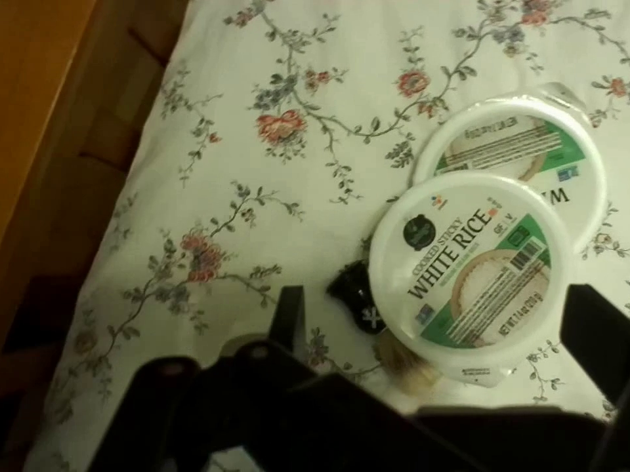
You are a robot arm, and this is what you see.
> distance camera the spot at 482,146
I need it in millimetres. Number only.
352
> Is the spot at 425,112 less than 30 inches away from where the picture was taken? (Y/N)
Y.
